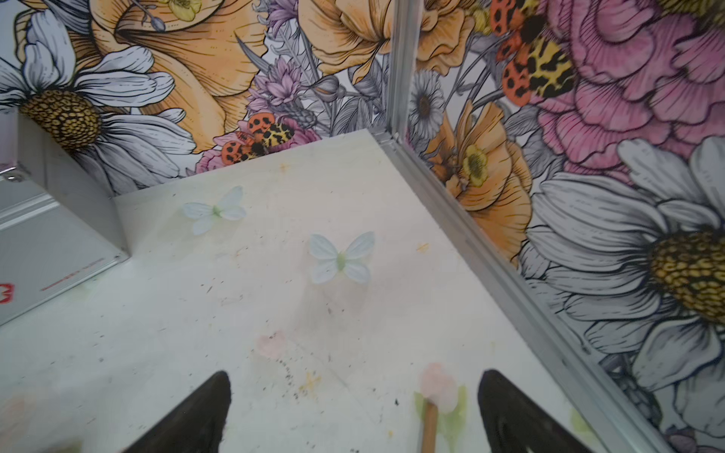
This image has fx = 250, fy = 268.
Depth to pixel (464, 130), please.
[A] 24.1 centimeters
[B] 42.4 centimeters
B
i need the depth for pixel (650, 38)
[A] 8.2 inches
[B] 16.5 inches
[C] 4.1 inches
A
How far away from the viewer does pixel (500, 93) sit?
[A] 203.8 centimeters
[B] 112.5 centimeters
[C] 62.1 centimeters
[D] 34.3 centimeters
D
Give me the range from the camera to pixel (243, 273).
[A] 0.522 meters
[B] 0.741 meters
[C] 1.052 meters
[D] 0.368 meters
D
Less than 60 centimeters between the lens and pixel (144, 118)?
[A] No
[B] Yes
B
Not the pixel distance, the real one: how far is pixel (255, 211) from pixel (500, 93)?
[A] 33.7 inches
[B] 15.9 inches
B
